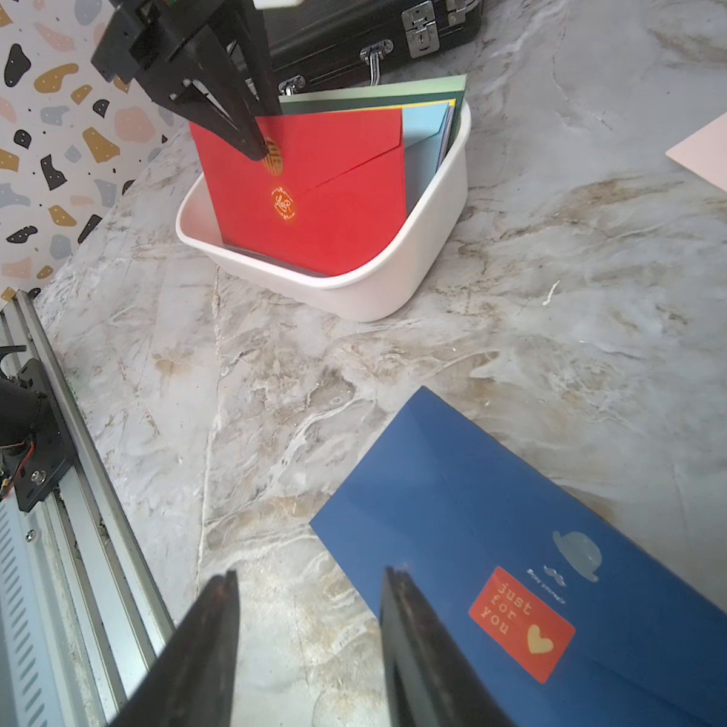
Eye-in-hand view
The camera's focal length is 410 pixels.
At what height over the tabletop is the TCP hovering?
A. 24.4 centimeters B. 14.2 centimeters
B
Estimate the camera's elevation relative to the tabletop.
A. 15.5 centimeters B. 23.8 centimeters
B
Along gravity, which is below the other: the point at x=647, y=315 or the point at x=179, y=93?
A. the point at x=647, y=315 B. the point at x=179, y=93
A
